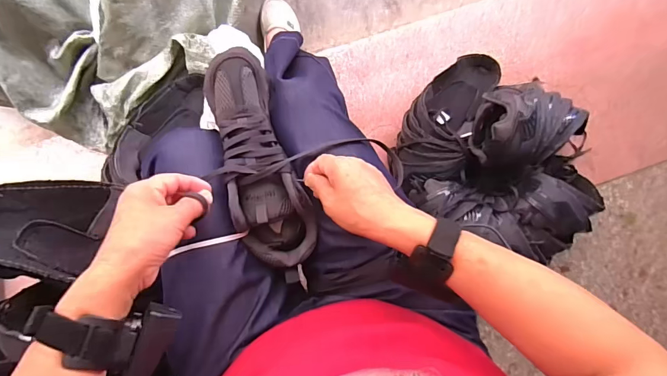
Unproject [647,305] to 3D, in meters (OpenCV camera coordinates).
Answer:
(0.774, 0.290, 0.957)

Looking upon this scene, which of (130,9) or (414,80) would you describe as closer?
(130,9)

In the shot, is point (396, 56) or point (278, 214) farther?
point (396, 56)

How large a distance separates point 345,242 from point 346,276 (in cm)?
3.7

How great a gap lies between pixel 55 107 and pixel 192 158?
0.49 metres

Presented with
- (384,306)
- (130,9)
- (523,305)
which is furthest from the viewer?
(130,9)

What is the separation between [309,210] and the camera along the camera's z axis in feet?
1.48

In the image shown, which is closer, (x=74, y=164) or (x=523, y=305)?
(x=523, y=305)

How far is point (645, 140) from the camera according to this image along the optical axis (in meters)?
0.95

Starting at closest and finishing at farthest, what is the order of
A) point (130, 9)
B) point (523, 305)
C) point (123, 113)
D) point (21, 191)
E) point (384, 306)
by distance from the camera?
point (523, 305), point (384, 306), point (21, 191), point (130, 9), point (123, 113)

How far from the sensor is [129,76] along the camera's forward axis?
728mm

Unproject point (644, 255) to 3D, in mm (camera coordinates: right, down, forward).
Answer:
(774, 168, 968)

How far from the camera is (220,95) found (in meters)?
0.43

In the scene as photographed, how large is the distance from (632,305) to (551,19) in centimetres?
72.4

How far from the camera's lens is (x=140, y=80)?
72.5cm

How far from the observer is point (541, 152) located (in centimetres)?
71.0

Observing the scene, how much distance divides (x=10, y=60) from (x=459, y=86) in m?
0.86

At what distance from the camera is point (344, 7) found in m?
0.90

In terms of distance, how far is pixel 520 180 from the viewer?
2.489 feet

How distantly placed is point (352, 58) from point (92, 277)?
2.412 feet

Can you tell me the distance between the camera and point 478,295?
1.036ft

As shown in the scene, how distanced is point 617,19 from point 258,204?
3.405ft

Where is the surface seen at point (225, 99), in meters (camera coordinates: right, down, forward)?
(-0.118, -0.097, 0.424)
